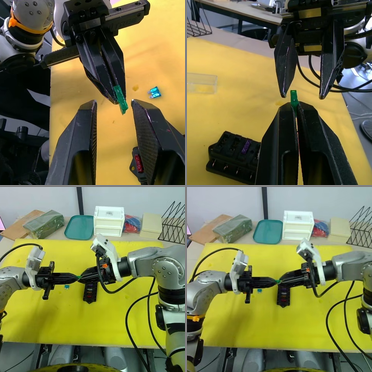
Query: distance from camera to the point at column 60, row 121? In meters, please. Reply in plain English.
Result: Somewhere near 0.289 metres.
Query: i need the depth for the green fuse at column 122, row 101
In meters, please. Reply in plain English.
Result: I'd estimate 0.098 metres.
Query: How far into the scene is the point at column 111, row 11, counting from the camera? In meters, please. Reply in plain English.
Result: The camera is 0.132 metres from the point at column 111, row 11.
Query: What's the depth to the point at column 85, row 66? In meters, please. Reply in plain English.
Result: Depth: 0.123 metres.
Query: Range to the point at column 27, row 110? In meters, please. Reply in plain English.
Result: 0.867 metres, roughly.
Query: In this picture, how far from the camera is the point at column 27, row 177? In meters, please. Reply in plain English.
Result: About 0.323 metres.
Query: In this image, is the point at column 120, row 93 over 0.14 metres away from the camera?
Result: No.
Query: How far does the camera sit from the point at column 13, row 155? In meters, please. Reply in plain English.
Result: Approximately 0.584 metres.
